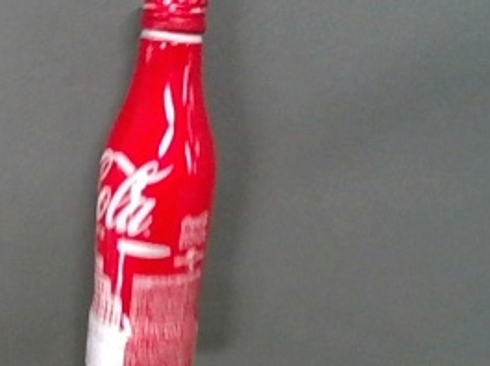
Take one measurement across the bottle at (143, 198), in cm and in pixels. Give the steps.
Actual size ≈ 5.0 cm
Edges: (96, 193), (212, 206)
Size in the image = √((212 − 96)² + (206 − 193)²) = 117 px
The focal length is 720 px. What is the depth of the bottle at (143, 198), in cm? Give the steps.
Depth = focal length × actual size / size in the image = 720 × 5.0 / 117 = 30.8 cm
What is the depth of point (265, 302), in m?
0.365
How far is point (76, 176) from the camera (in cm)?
34.7
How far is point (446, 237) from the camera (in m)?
0.359
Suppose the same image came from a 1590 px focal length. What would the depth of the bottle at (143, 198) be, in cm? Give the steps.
Depth = focal length × actual size / size in the image = 1590 × 5.0 / 117 = 67.9 cm
